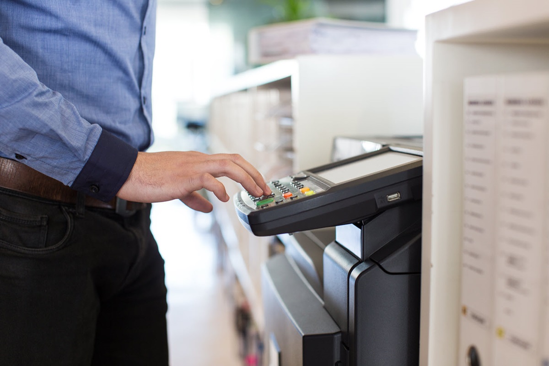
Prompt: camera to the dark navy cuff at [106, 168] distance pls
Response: 114.2 centimeters

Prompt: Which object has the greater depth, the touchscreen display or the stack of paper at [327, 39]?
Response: the stack of paper

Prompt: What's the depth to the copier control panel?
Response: 105.3 centimeters

